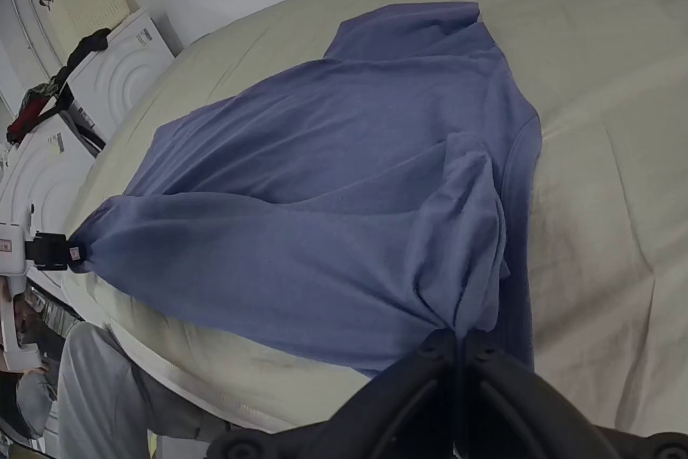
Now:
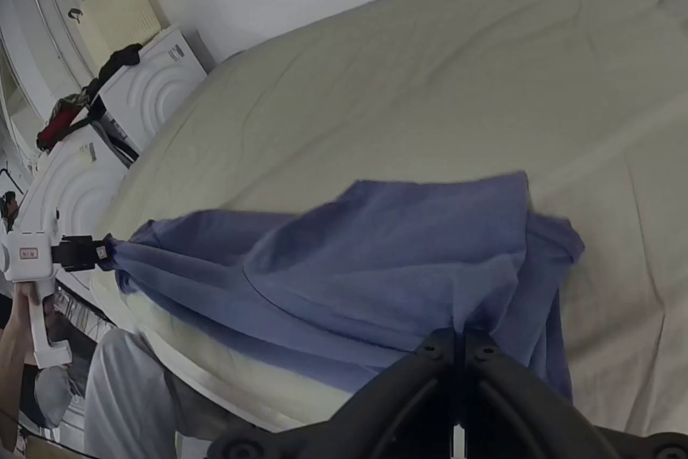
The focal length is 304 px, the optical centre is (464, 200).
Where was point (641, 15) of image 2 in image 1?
out of view
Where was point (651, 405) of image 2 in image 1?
[645, 381]
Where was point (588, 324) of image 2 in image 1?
[570, 292]
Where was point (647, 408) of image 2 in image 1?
[641, 385]
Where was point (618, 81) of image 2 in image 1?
[594, 48]
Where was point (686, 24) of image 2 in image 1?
out of view
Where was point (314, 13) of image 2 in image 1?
out of view
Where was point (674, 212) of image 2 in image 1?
[658, 175]
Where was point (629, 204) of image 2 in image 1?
[610, 166]
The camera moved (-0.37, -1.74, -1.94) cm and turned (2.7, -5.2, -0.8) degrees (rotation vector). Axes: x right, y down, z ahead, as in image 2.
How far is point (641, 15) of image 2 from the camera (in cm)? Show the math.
Same point in image 1: out of view, so can't triangulate
Estimated depth ≈ 41.5 cm
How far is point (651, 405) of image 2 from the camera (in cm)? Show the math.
Same point in image 1: (645, 381)
Lens distortion: too large to triangulate
Estimated depth ≈ 13.7 cm
